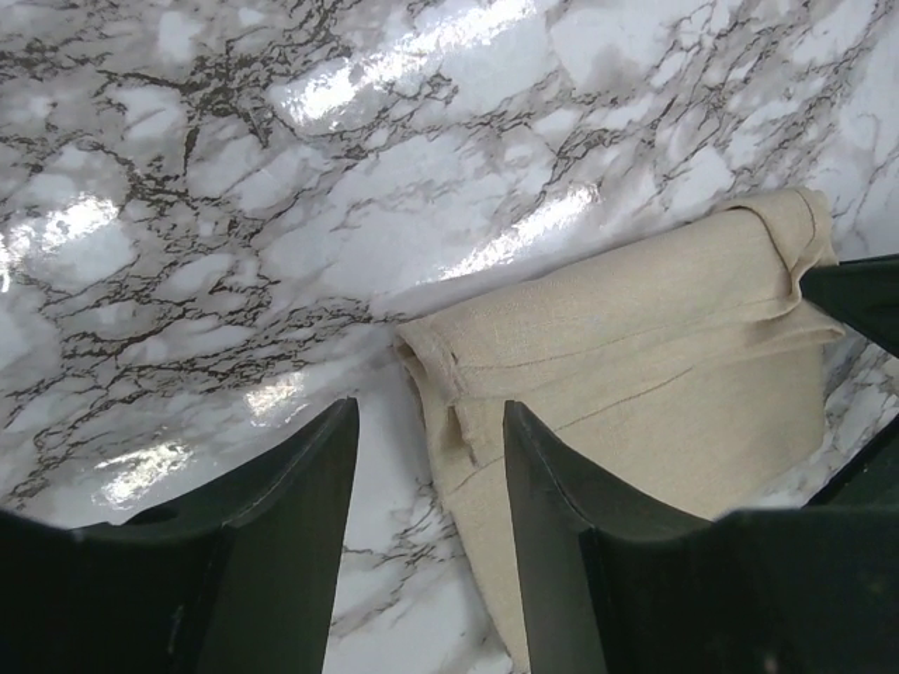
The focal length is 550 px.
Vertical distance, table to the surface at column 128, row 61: 0 mm
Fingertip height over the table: 74 mm
